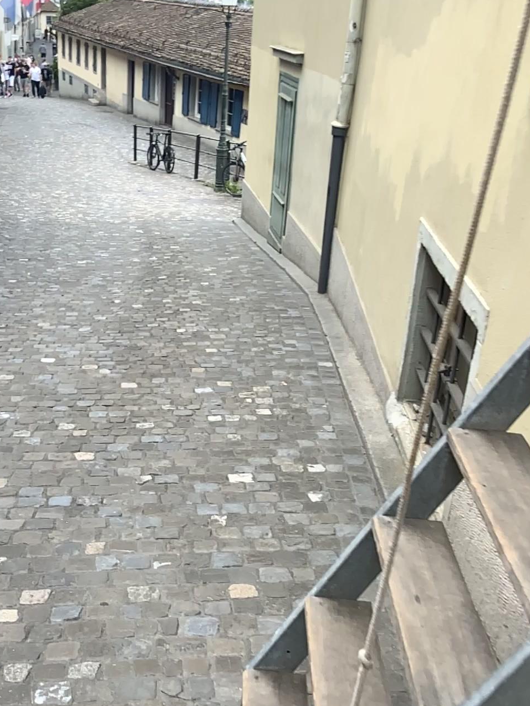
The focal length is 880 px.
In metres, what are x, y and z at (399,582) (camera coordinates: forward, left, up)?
(1.50, -0.23, -0.39)

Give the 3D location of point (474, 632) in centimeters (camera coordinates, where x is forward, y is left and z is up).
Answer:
(141, -34, -45)

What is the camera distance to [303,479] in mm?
3638

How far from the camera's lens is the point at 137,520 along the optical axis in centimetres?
319

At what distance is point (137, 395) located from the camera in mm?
4582

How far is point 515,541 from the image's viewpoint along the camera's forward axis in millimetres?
1314

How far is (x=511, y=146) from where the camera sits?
272 cm

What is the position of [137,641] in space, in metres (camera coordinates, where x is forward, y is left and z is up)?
(2.42, 0.36, -0.81)

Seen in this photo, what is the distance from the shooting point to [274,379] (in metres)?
4.91

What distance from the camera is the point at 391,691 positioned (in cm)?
143

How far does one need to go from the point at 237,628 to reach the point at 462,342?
1663 millimetres

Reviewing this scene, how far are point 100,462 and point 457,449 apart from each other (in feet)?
7.99

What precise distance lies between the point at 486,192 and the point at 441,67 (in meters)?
1.38

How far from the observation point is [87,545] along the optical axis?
298 centimetres

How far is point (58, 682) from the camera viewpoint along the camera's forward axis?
7.25 ft

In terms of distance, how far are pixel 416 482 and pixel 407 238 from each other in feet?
9.62
